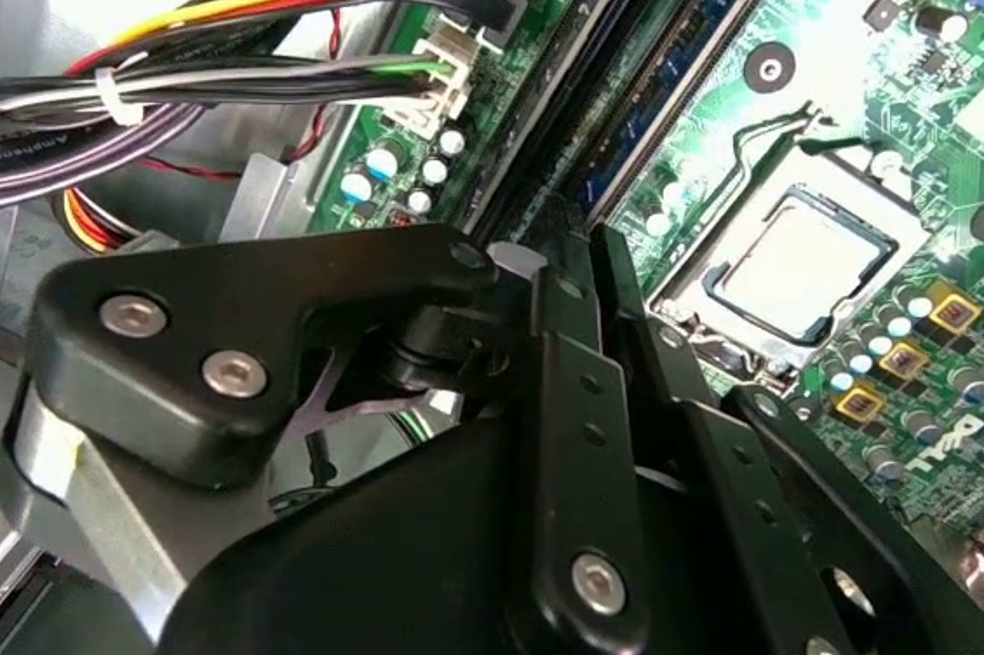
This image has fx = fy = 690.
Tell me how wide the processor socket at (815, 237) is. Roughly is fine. 2 inches
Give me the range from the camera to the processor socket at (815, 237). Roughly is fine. 7 inches
